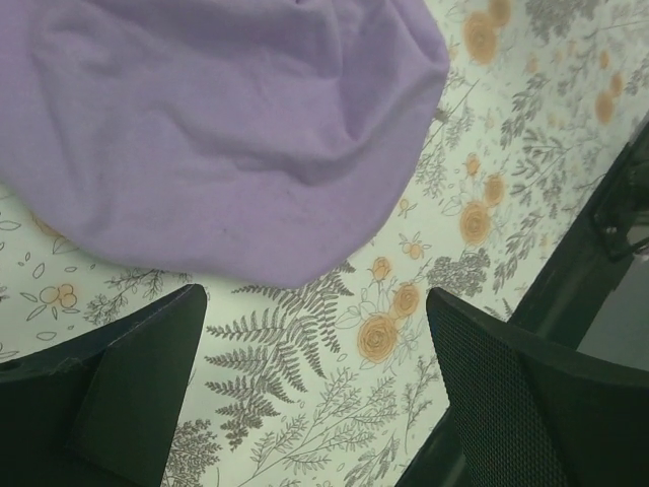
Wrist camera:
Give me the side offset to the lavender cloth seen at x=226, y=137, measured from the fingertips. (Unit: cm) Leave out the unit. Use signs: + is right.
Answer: -5.5
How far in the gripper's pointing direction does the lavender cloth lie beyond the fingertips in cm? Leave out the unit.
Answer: 12.9
